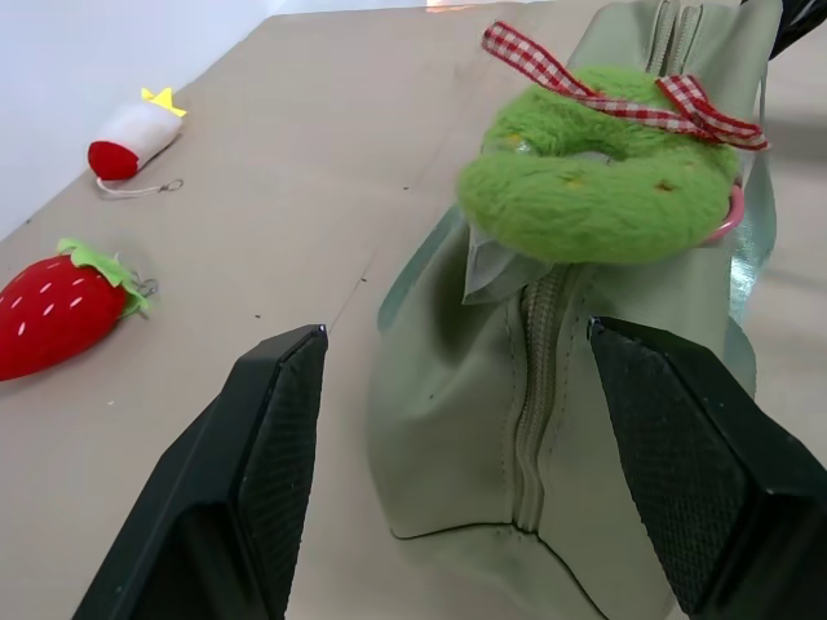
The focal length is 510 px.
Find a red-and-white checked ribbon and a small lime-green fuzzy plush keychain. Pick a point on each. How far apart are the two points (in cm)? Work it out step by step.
Red-and-white checked ribbon: at (695, 119), depth ≈ 10.9 cm
Small lime-green fuzzy plush keychain: at (641, 203), depth ≈ 9.4 cm
Difference across the image ≈ 2.9 cm
Depth difference = 10.9 - 9.4 = 1.5 cm
Total distance = √(difference across the image² + depth difference²) = √(2.9² + 1.5²) = 3.3 cm
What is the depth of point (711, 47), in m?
0.177
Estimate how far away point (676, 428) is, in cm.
7.0
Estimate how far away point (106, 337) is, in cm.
36.6
